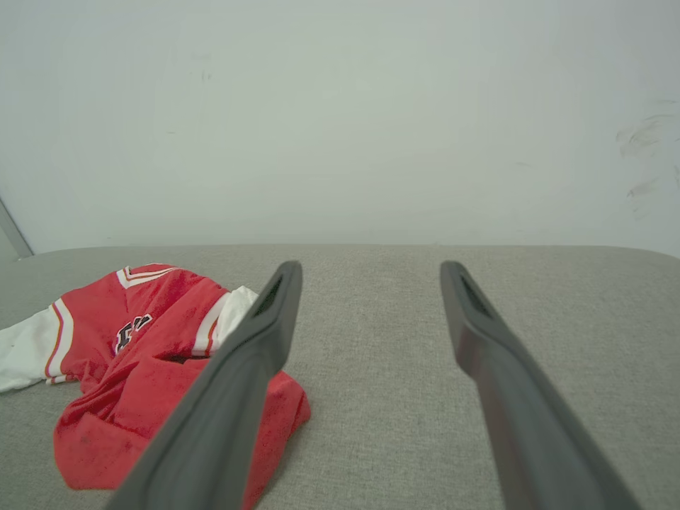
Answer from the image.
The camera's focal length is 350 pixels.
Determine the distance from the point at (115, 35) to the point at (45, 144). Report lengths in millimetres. 322 mm
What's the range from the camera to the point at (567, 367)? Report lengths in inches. 10.6 in
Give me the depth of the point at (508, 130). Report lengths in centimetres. 55.9 cm
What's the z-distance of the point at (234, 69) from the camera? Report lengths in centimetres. 61.3 cm
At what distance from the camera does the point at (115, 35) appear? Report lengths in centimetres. 62.9 cm
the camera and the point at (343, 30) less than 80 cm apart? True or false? True
